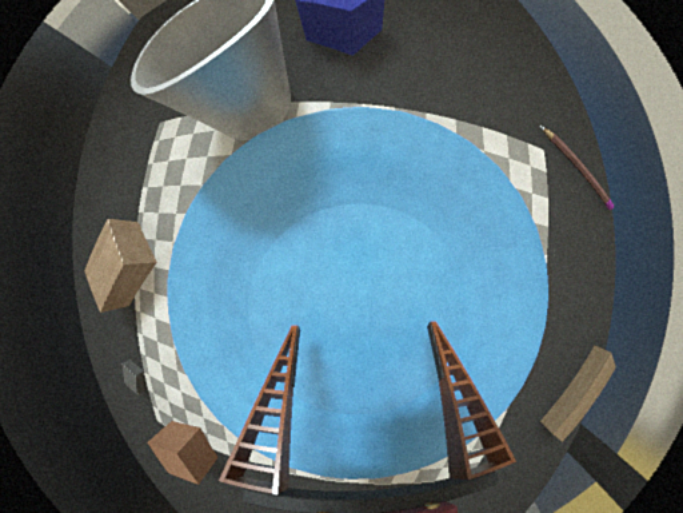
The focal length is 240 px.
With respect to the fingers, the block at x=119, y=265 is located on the left.
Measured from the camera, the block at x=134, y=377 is 13.6 cm away.
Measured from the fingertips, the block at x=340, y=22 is 18.6 cm away.
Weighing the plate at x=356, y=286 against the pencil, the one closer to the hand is the plate.
